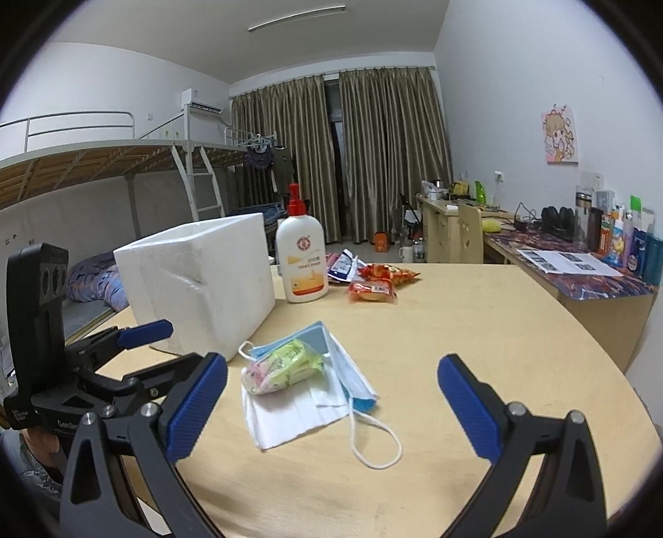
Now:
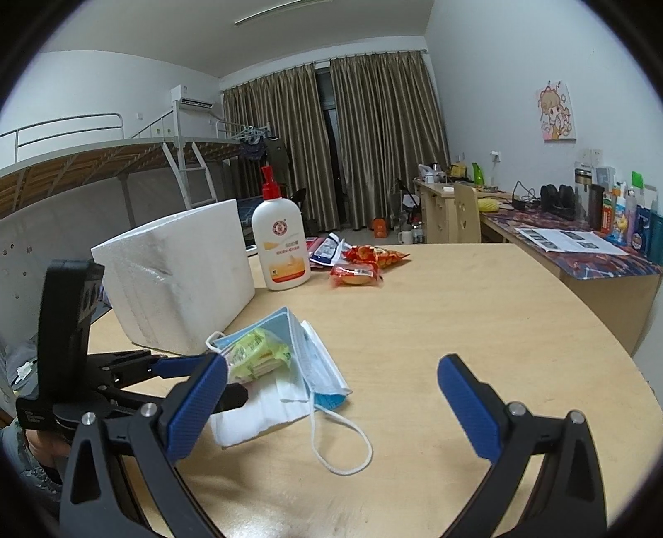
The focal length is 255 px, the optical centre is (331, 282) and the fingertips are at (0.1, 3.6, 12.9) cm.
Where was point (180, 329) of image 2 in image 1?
[209, 337]
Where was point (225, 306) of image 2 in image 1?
[251, 316]
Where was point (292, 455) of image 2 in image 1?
[330, 454]
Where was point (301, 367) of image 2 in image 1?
[339, 375]
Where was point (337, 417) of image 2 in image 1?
[370, 419]
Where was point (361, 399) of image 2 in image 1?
[388, 405]
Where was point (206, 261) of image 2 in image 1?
[237, 273]
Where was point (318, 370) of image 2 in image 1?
[352, 378]
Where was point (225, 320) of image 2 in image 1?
[250, 329]
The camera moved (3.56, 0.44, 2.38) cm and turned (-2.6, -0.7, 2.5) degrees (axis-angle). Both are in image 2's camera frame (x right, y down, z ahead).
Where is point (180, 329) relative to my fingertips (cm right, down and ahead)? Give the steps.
Same point in image 1: (209, 337)
Lens distortion: too large to triangulate
Depth by eye ≈ 24.7 cm
Right of the camera ≈ -17.0 cm
Down from the camera ≈ 5.4 cm
Offset = (right, down, depth) - fingertips = (-17.0, 5.4, 24.7) - (0.1, 3.6, 12.9) = (-17.1, 1.8, 11.8) cm
Is that point where the fingertips would close? no
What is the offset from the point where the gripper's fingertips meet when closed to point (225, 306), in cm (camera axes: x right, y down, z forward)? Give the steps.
Same point in image 1: (251, 316)
Lens distortion: too large to triangulate
Depth by eye ≈ 32.1 cm
Right of the camera ≈ -14.3 cm
Down from the camera ≈ 3.2 cm
Offset = (right, down, depth) - fingertips = (-14.3, 3.2, 32.1) - (0.1, 3.6, 12.9) = (-14.4, -0.4, 19.2) cm
Is that point where the fingertips would close? no
